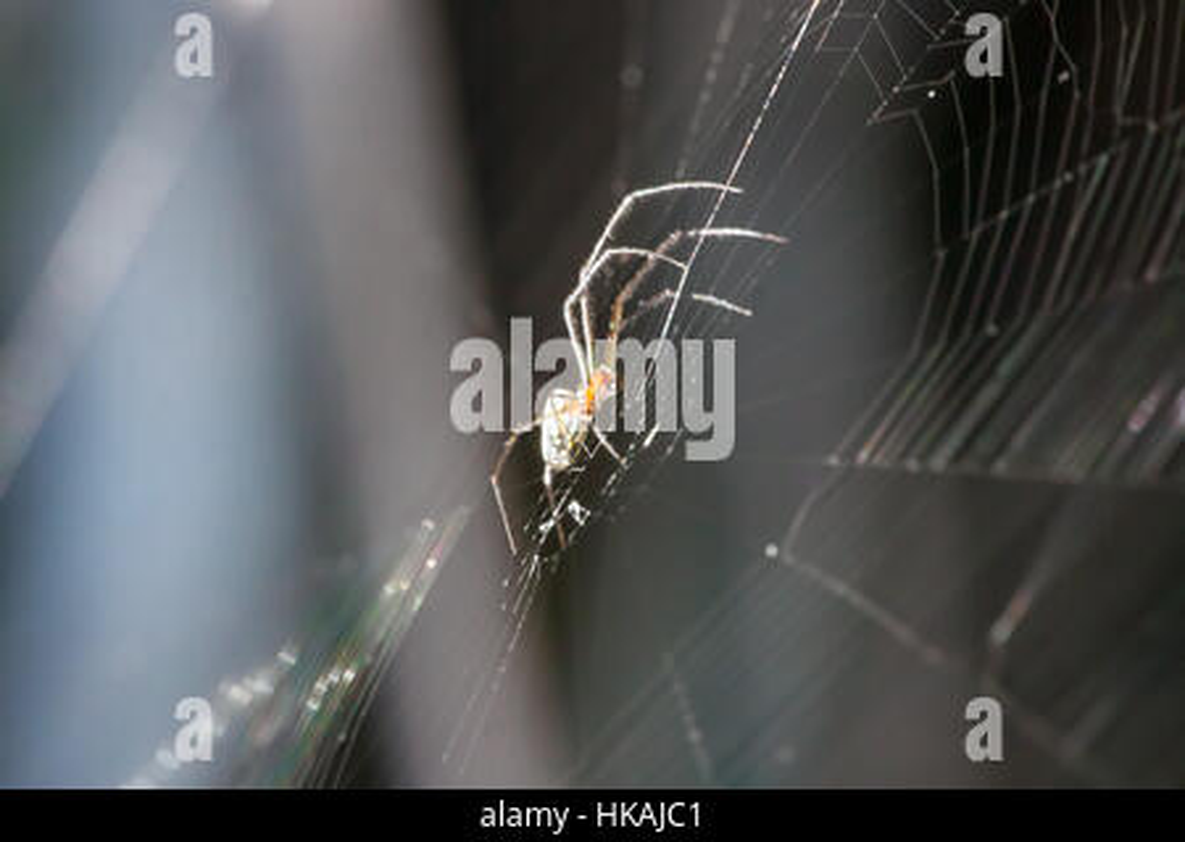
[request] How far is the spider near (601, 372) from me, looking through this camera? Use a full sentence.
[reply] The range from the camera to the spider near (601, 372) is 6 inches.
